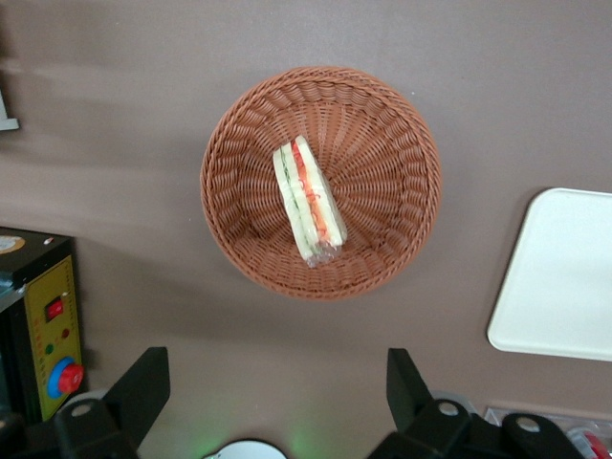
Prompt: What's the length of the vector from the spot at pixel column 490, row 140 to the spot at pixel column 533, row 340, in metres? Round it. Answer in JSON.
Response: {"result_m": 0.33}

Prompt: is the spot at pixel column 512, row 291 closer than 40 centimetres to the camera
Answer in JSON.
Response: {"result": false}

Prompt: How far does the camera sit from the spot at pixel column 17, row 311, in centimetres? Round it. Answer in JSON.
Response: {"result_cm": 44}

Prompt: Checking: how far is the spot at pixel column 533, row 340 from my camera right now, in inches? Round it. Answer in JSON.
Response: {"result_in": 23}

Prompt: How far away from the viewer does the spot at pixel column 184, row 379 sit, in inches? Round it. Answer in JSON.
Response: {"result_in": 25}

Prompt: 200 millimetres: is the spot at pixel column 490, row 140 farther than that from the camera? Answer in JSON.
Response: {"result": true}

